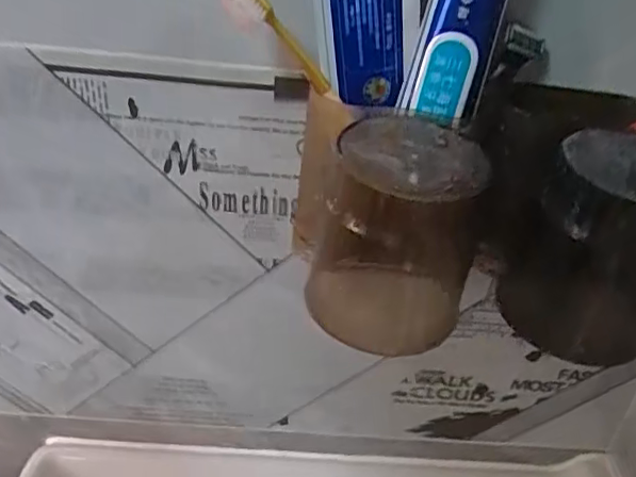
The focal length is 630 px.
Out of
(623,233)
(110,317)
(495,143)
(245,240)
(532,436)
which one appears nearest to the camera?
(623,233)

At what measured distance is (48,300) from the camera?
45.4 centimetres

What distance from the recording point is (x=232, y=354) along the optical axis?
1.551 ft

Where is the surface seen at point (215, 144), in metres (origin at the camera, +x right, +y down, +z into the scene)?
(-0.061, -0.057, 0.380)

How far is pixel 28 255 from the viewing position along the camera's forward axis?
43.3cm

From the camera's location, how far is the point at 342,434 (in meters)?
0.522

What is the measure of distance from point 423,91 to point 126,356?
0.996 feet

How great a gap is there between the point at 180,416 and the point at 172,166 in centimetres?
22.6

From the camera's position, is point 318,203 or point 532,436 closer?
point 318,203

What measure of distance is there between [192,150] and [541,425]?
356mm

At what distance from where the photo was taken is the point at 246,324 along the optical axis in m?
0.454

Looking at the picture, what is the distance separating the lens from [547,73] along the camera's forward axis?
1.151 ft

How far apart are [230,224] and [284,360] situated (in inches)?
4.85

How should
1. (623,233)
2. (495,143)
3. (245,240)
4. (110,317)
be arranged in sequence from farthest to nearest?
(110,317)
(245,240)
(495,143)
(623,233)

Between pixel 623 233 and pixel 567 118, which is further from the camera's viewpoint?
pixel 567 118

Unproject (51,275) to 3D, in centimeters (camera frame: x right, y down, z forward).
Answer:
(-18.4, 2.5, 44.1)

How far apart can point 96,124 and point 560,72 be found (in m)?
0.273

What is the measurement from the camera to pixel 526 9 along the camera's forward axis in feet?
1.025

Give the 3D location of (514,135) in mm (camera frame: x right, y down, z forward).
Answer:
(107, -56, 340)

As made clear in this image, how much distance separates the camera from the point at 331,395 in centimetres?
49.8

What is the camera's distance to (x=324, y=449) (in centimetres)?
53.1

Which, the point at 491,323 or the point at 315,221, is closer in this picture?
the point at 315,221

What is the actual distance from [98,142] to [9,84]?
0.056 meters
